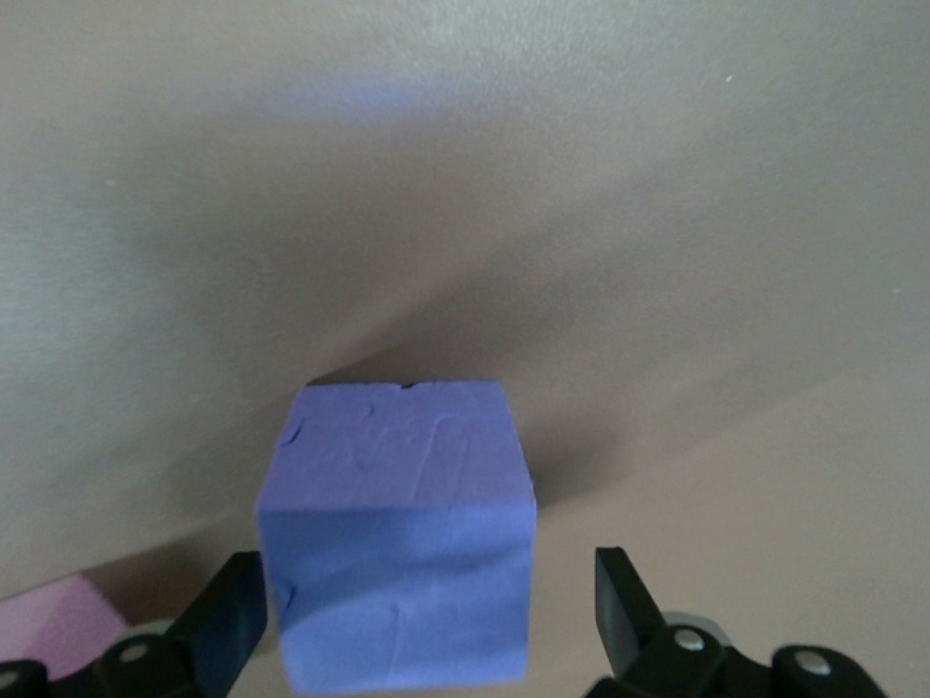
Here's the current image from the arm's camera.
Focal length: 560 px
**Sweeping the pink block @ 60,624 farther from the purple block @ 398,505: fingers go on which side of the pink block @ 60,624, left or right, in the camera view?**
right

**From the camera's perspective, is 'to the left of the purple block @ 398,505' a wrong description of where the pink block @ 60,624 is?**
no

**Suppose a depth-based mist overlay is applied to the picture. Which of the pink block @ 60,624 or the purple block @ 398,505 would be hidden more by the mist?**
the pink block

**Turn the image a quarter turn counterclockwise. Which of the purple block @ 398,505 or the pink block @ 60,624 would then be further right?**
the pink block

